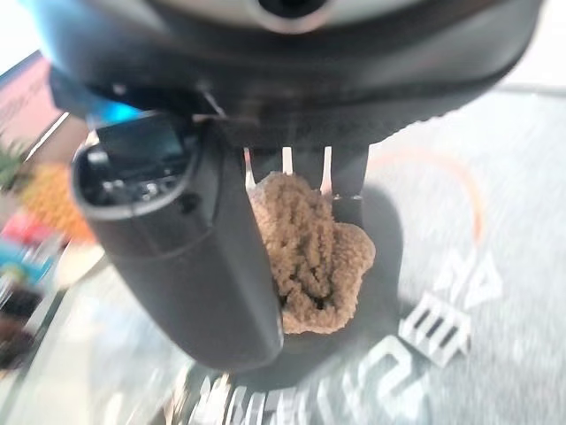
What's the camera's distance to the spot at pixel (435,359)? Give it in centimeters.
Approximately 12.7 centimeters.
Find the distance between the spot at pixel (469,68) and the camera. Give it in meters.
Looks like 0.048 meters.
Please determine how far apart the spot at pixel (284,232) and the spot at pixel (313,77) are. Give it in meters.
Somewhere around 0.055 meters.
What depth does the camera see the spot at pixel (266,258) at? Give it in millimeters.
Looks like 79 millimeters.
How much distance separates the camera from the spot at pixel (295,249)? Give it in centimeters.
The depth is 9.3 centimeters.
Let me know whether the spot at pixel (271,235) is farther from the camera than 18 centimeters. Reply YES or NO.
NO
